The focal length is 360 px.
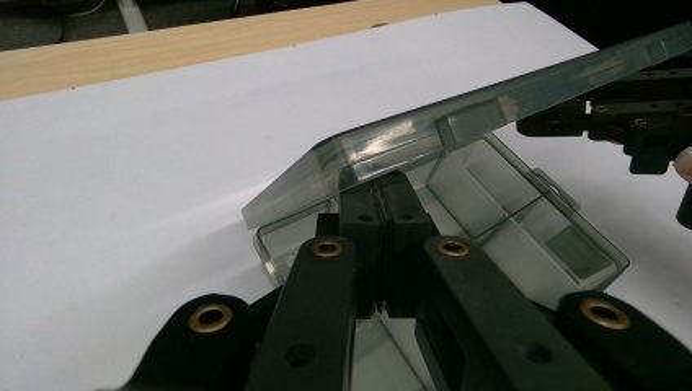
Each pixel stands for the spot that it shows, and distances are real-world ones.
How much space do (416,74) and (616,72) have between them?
0.803ft

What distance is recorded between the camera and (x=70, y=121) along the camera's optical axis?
0.264 meters

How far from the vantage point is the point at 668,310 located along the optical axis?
0.258m

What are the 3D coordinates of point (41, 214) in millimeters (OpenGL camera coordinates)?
(-190, -11, -220)

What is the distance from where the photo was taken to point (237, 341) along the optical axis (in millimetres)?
54

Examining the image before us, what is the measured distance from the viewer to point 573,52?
0.466 m

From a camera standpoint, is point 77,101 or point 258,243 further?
point 77,101

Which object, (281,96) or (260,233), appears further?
(281,96)

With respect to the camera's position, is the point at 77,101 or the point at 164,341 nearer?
the point at 164,341

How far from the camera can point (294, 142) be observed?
29.0cm

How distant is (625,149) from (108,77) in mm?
406

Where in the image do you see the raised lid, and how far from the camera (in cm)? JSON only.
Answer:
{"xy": [457, 123], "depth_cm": 9.6}

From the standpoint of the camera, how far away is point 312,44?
0.373 metres

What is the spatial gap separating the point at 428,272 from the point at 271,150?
0.231 m

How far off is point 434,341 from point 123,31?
162.6 cm

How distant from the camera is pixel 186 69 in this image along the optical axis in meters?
0.319

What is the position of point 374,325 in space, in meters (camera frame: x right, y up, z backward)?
(0.017, -0.078, -0.213)

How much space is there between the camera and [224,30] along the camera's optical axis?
39.8 centimetres
